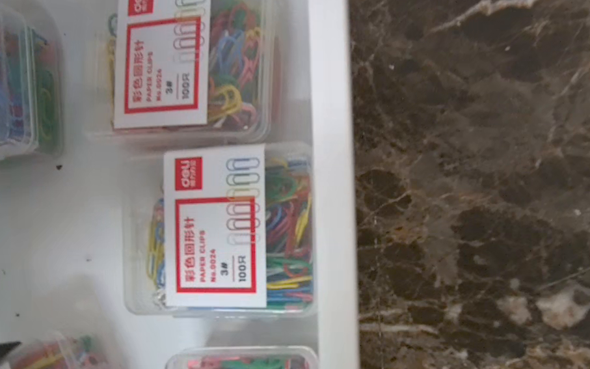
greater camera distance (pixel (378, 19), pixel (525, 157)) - pixel (378, 19)
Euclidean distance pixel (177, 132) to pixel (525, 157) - 11.6 centimeters
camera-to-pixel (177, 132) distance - 15.6 centimeters
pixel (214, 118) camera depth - 15.0 centimeters
